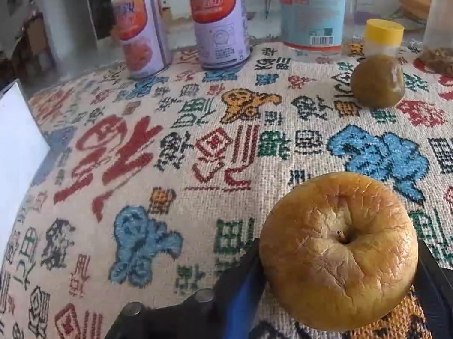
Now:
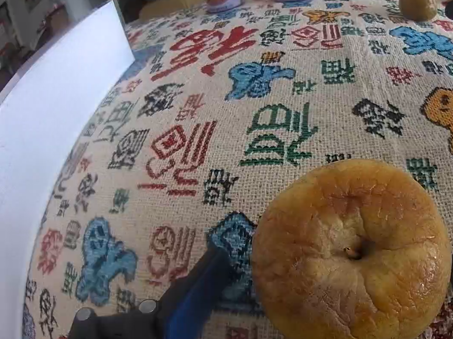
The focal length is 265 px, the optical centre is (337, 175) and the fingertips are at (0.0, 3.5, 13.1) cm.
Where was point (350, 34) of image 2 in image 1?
[268, 153]
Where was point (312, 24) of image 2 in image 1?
[226, 122]
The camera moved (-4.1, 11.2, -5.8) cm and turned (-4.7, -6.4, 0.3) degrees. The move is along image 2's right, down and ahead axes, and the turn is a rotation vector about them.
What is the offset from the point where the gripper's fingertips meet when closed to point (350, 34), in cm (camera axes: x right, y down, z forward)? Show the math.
Same point in image 1: (268, 153)
Lens distortion: too large to triangulate
Depth: about 24.4 cm
Right of the camera: about 1.3 cm
Down from the camera: about -14.4 cm
Offset = (right, down, depth) - fingertips = (1.3, -14.4, 24.4) - (0.0, 3.5, 13.1) = (1.3, -17.9, 11.3) cm
Would closing now pinch that exact spot? no
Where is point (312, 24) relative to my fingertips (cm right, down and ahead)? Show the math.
Same point in image 1: (226, 122)
Lens distortion: too large to triangulate
Depth: about 26.7 cm
Right of the camera: about -2.8 cm
Down from the camera: about -17.3 cm
Offset = (right, down, depth) - fingertips = (-2.8, -17.3, 26.7) - (0.0, 3.5, 13.1) = (-2.8, -20.8, 13.6) cm
Would closing now pinch that exact spot? no
